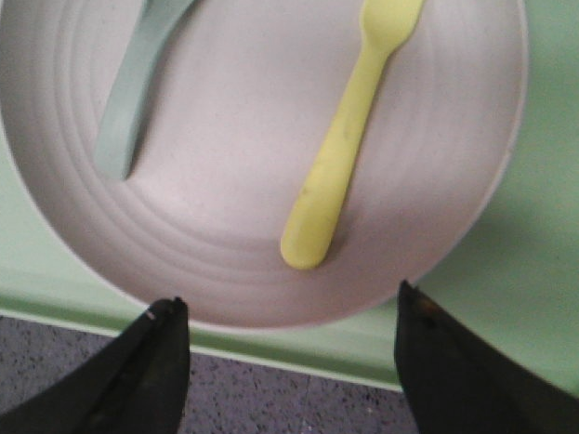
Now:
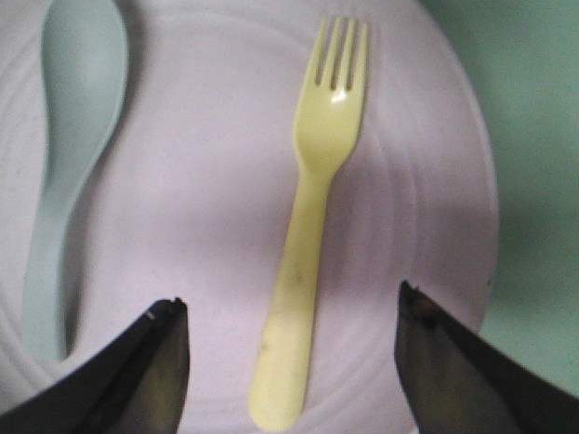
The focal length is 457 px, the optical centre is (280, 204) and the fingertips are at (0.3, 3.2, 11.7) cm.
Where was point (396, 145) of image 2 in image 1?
[444, 42]
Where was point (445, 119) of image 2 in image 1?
[492, 22]
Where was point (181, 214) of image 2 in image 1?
[250, 68]
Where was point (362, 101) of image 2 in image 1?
out of view
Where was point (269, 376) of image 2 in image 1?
[304, 218]
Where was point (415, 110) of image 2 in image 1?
[468, 9]
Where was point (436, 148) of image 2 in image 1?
[479, 48]
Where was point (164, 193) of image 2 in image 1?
[239, 48]
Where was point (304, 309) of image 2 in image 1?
[345, 163]
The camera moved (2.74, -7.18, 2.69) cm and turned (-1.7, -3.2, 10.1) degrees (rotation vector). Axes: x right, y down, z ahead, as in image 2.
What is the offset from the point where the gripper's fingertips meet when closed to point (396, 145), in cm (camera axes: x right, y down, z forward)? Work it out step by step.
In image 1: (444, 42)
Lens distortion: small
With the camera's turn undone = (444, 42) rotated by (1.7, 3.2, -10.1) degrees = (442, -6)
Disparity in y = -6 - 145 = -151 px
Pixels from centre = -6 - 204 = -210 px
Depth = (focal length · move down - pixels from centre · move ahead) / disparity = (457 · (-7.18) - (-210) · 2.69) / (-151) = (-3281.26 - (-564.9)) / (-151) = -2716.36 / (-151) = 18.0 cm
Right of the camera = (x - centre x) · depth / focal length = (396 - 280) · 18.0 / 457 = 4.6 cm
Down from the camera = (y - centre y) · depth / focal length = (145 - 204) · 18.0 / 457 = -2.3 cm
Offset = (right, down, depth) - fingertips = (4.6, -2.3, 18.0) - (0.3, 3.2, 11.7) = (4.3, -5.5, 6.3) cm
Between the fingers? no
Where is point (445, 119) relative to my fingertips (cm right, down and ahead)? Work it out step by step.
In image 1: (492, 22)
Lens distortion: small
With the camera's turn undone = (492, 22) rotated by (1.7, 3.2, -10.1) degrees = (489, -37)
Disparity in y = -37 - 119 = -156 px
Pixels from centre = -37 - 204 = -241 px
Depth = (focal length · move down - pixels from centre · move ahead) / disparity = (457 · (-7.18) - (-241) · 2.69) / (-156) = (-3281.26 - (-648.29)) / (-156) = -2632.97 / (-156) = 16.9 cm
Right of the camera = (x - centre x) · depth / focal length = (445 - 280) · 16.9 / 457 = 6.1 cm
Down from the camera = (y - centre y) · depth / focal length = (119 - 204) · 16.9 / 457 = -3.1 cm
Offset = (right, down, depth) - fingertips = (6.1, -3.1, 16.9) - (0.3, 3.2, 11.7) = (5.8, -6.3, 5.2) cm
Between the fingers? no
